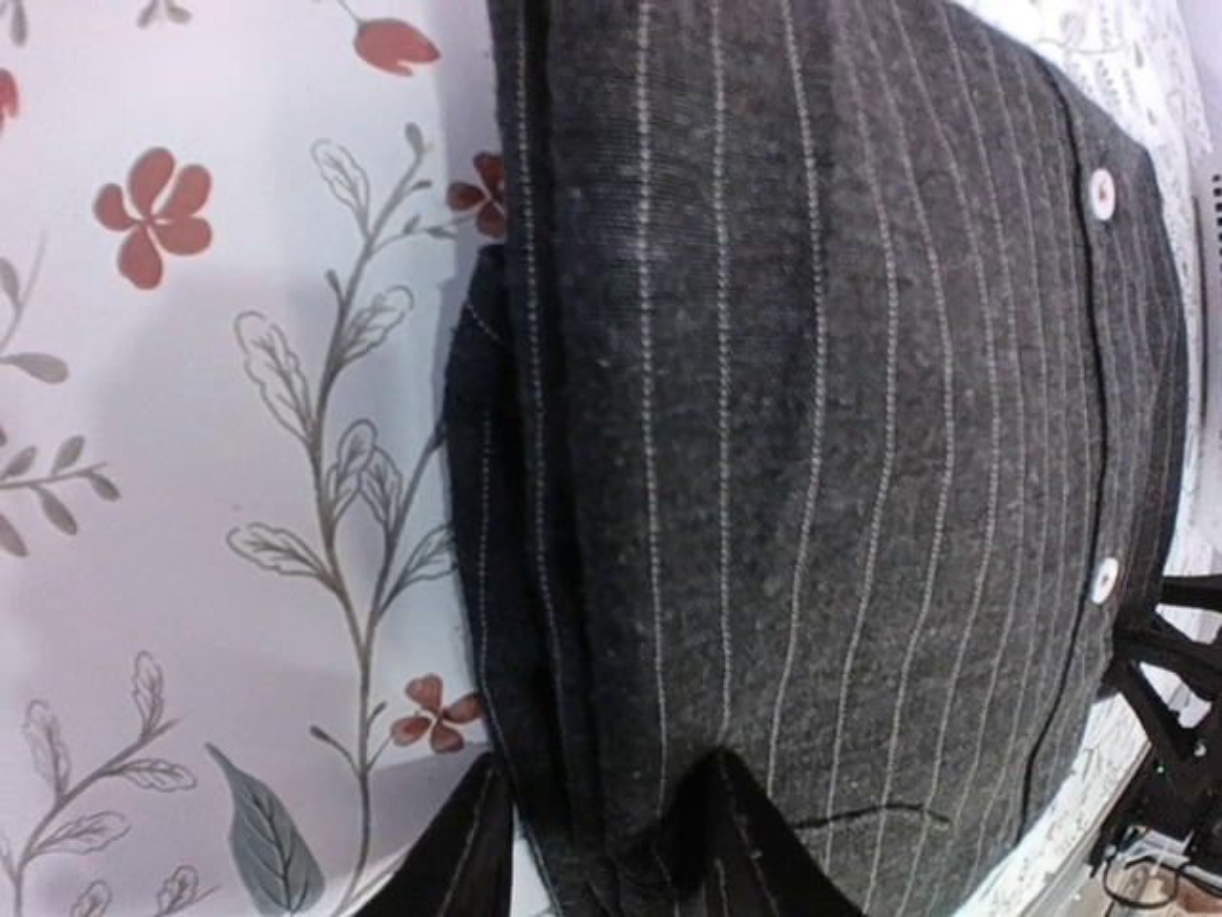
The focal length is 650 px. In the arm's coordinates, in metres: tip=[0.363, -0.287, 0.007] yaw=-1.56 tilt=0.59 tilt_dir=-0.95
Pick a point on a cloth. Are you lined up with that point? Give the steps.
Cloth: at (816, 392)
Spot straight below the gripper: (607, 779)
Error right in the picture: about 0.036 m
Error up in the picture: about 0.059 m
Picture right, in the arm's axes = (cos(yaw), sin(yaw)) = (cos(-1.56), sin(-1.56)) = (0.011, -1.000)
Picture up, in the arm's axes = (-sin(yaw), cos(yaw)) = (1.000, 0.011)
Move = error right * picture right + error up * picture up = 0.036 * (0.011, -1.000) + 0.059 * (1.000, 0.011) = (0.059, -0.035) m
Target = tip + move = (0.363, -0.287) + (0.059, -0.035) = (0.422, -0.322) m
Distance to move = sqrt(0.059^2 + (-0.035)^2) = 0.069 m
Lined up (within 0.02 m)? 0.069 >= 0.02, so no
